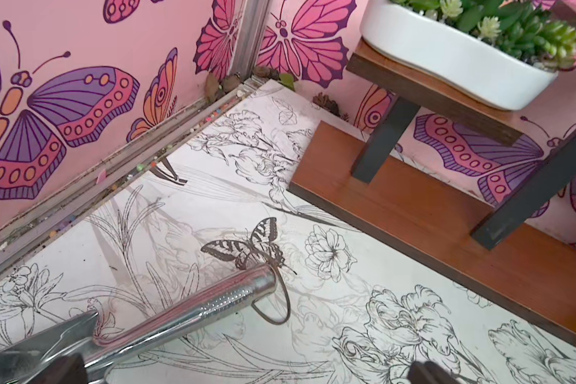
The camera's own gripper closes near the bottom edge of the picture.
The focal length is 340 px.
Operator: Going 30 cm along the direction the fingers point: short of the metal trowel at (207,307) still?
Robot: No
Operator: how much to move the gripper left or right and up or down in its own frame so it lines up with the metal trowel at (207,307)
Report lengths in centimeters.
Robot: left by 3.0, down by 9.7
